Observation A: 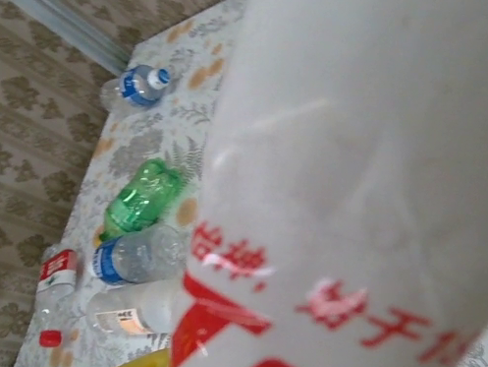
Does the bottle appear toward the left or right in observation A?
left
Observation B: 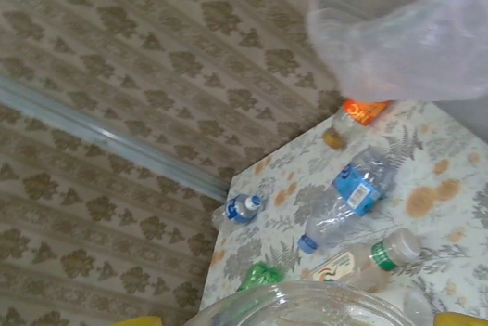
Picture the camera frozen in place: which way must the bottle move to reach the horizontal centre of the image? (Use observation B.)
left
